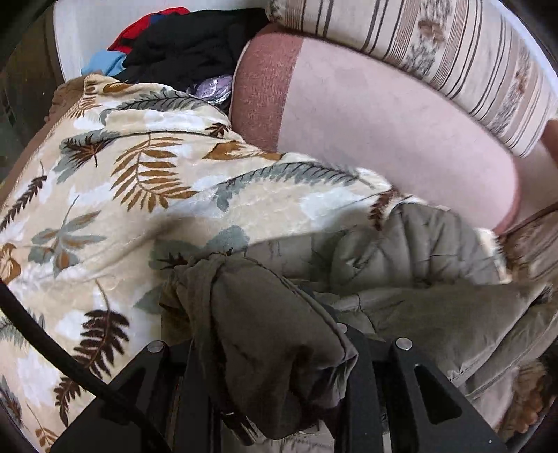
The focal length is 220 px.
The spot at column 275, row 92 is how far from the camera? From where the picture was taken, the spot at column 275, row 92 is about 27.9 centimeters away.
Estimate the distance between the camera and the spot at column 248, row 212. The estimated depth of the spot at column 248, row 212 from the camera is 23.9 centimeters.
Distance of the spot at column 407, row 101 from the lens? The depth of the spot at column 407, row 101 is 25.6 centimeters.
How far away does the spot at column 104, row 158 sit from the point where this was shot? The depth at the spot at column 104, row 158 is 23.7 centimeters.
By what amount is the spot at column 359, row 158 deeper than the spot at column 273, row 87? The difference in camera distance, the spot at column 359, row 158 minus the spot at column 273, row 87, is 5.2 centimeters.
